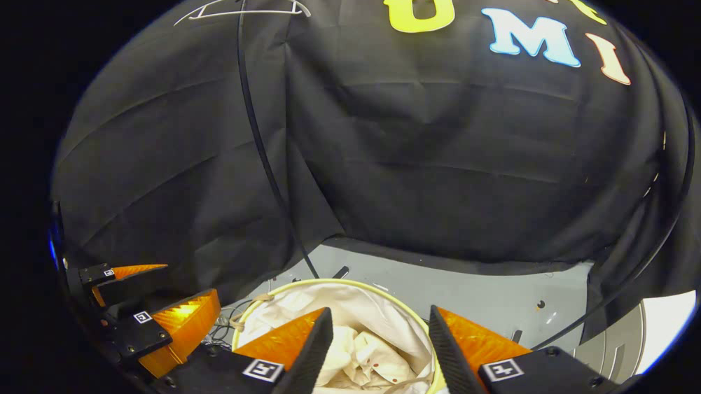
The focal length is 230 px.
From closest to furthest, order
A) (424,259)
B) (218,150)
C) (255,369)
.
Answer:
(255,369), (218,150), (424,259)

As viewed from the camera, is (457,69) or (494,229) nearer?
(457,69)

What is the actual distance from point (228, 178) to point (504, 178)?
39.03 inches

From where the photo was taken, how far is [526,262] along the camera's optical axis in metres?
0.78

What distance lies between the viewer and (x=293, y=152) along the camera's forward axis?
892 millimetres

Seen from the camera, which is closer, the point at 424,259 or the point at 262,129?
the point at 262,129

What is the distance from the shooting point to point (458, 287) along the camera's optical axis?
2.693 feet

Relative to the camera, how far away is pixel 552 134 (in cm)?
48.4

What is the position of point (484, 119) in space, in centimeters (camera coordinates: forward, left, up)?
(58.0, -41.2, 29.5)

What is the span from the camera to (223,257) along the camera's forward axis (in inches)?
32.31

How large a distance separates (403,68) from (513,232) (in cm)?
82.6

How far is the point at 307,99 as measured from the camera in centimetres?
79.9

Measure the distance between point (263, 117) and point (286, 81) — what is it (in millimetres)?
207

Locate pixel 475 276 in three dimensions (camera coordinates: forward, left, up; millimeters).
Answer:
(836, -557, -404)

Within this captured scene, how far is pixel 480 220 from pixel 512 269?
0.37 m

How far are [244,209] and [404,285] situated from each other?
788mm

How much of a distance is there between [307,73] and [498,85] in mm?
687

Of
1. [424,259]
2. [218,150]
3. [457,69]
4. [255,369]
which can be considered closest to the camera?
[255,369]

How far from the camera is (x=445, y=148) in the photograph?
684 millimetres

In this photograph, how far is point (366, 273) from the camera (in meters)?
1.01

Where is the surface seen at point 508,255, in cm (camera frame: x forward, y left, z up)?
(80.2, -71.2, -29.3)

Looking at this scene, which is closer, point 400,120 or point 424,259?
point 400,120

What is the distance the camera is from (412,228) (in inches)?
36.91
